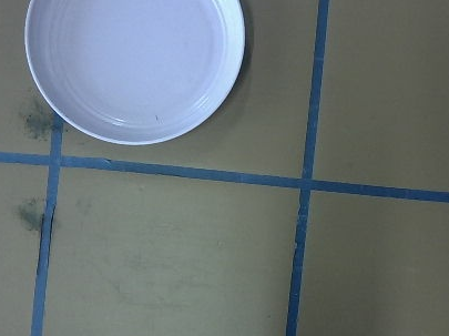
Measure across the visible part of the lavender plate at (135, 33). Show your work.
Physical size ≈ 19.9 cm
Edges: (24, 36), (245, 36)
Size in pixels = 245 - 24 = 221 px
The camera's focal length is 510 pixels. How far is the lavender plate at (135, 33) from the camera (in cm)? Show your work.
Depth = focal length · physical size / size in pixels = 510 · 19.9 / 221 = 45.9 cm
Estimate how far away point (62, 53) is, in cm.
47.7
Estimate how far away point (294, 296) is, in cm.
48.8
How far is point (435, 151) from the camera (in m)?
0.494
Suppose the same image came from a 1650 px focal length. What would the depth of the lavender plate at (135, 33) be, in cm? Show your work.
Depth = focal length · physical size / size in pixels = 1650 · 19.9 / 221 = 148.6 cm
